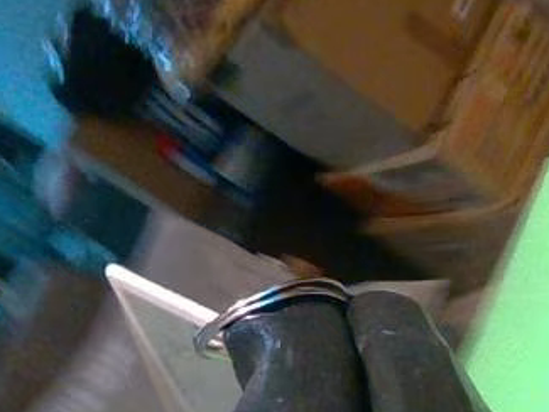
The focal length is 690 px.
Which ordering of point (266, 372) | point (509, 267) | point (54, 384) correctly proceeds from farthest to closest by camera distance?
1. point (54, 384)
2. point (509, 267)
3. point (266, 372)

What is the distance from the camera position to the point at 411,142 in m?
1.167

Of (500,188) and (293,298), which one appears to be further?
(500,188)

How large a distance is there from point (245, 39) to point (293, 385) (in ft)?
3.654

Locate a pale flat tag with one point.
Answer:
(188, 380)

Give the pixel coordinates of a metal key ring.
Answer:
(271, 301)

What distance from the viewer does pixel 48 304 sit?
3.272 ft

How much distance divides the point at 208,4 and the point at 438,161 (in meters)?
0.466

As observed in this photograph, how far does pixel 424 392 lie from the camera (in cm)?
6.5

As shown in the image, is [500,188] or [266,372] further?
[500,188]

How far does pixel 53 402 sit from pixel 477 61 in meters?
0.845

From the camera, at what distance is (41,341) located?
0.968 m

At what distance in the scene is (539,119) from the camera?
45.89 inches

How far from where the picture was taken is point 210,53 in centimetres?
123.9

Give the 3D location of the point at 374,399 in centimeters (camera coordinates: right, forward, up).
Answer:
(1.0, 6.9, -2.0)

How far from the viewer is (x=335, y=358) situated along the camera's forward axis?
7.4 centimetres

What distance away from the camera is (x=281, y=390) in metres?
0.067

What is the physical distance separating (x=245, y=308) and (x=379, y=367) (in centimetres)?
2.6

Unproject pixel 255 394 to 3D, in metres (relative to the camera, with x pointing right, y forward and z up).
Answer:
(-0.002, 0.069, -0.019)
